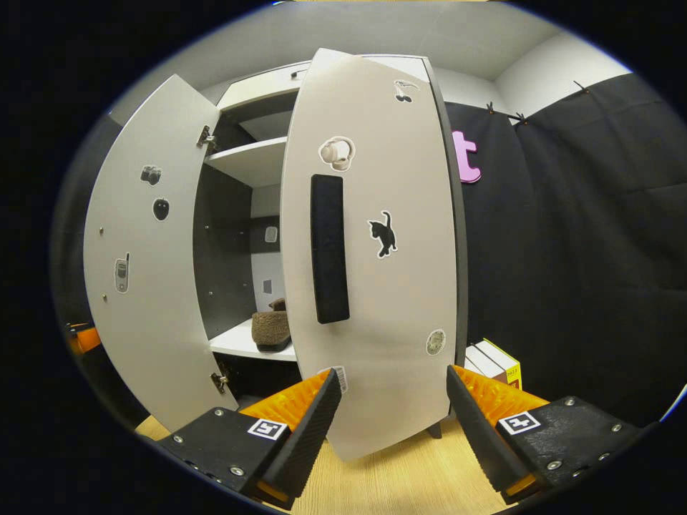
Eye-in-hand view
the shelf at (243, 345) depth: 423 mm
camera range gap the spot at pixel (265, 364) over the spot at pixel (326, 134): 401 mm
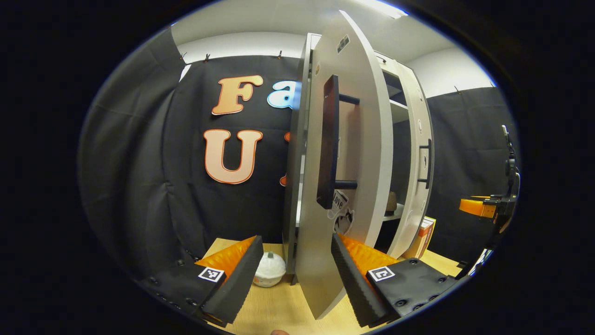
the white bowl at (269, 270) depth: 363 mm
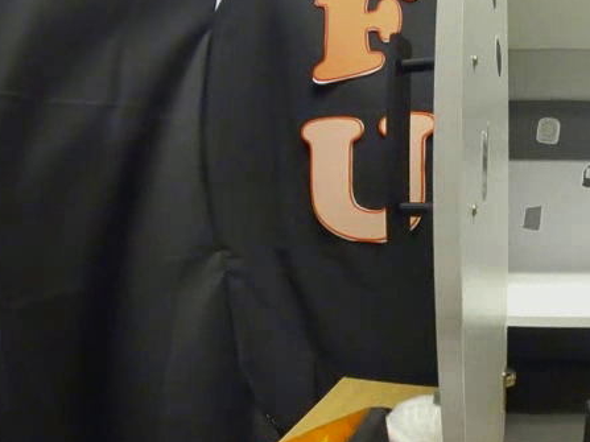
the white tub at (416, 438) depth: 506 mm
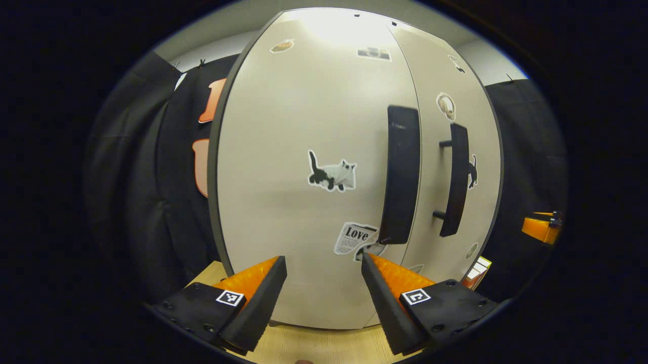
the spot at pixel (221, 204) depth: 207 mm
